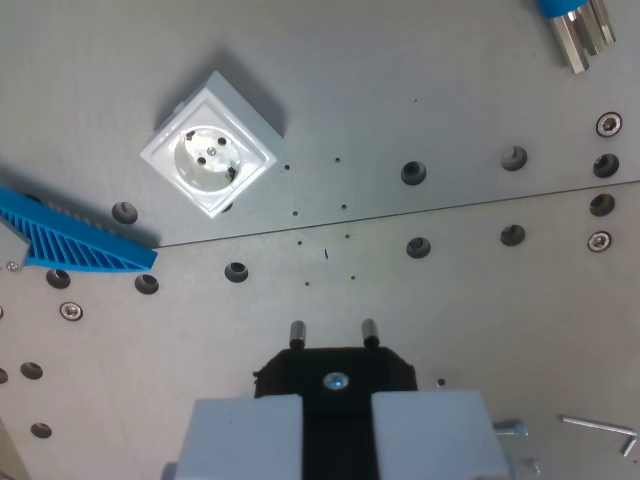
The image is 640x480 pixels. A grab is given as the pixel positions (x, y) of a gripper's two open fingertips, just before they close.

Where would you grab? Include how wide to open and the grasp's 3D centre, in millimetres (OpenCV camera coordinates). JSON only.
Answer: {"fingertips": [[172, 91], [255, 186]], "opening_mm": 77, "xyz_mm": [-68, -72, 398]}

